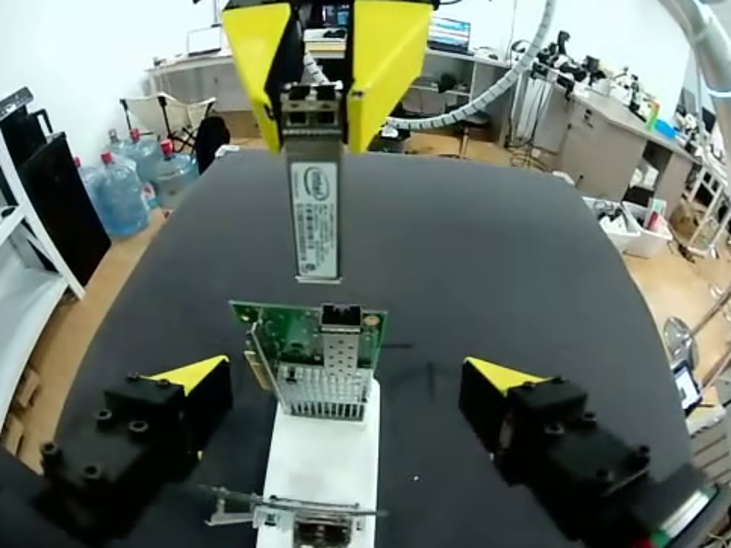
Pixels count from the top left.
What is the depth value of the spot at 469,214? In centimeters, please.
42.5 cm
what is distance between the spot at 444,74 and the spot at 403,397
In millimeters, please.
2709 mm
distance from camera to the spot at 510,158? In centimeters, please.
233.4 cm
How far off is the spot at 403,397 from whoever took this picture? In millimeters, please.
251 mm
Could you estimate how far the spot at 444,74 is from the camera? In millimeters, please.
2221 mm
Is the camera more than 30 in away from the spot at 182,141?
yes
